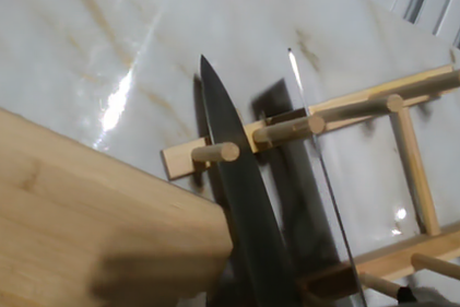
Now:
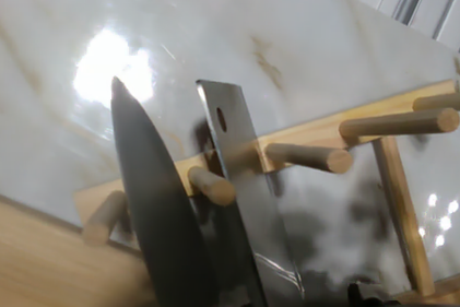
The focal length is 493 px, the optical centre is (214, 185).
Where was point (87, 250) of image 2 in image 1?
[175, 195]
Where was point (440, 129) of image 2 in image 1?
out of view
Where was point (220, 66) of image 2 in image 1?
[272, 52]
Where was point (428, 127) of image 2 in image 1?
[451, 82]
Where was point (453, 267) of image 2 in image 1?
[454, 215]
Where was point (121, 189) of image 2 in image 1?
[204, 144]
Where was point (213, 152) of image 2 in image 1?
[272, 118]
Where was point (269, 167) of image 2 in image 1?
[318, 129]
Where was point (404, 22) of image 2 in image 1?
[411, 21]
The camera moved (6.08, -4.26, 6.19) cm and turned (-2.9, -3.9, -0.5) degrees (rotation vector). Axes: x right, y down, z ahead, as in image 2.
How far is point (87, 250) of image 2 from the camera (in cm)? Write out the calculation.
Same point in image 1: (175, 195)
Lens distortion: small
Corrected for the turn = (175, 195) rotated by (2.9, 3.9, 0.5) degrees = (209, 170)
Shift in x = 209 - 87 = 122 px
Pixels from centre = 209 - 214 = -5 px
Depth = (focal length * move right - pixels from centre * move ahead) / shift = (493 * 6.08 - (-5) * 6.19) / 122 = (2997.44 - (-30.95)) / 122 = 3028.39 / 122 = 24.8 cm
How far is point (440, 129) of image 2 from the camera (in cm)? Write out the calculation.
Same point in image 1: out of view, so can't triangulate
Depth by eye: about 17.3 cm
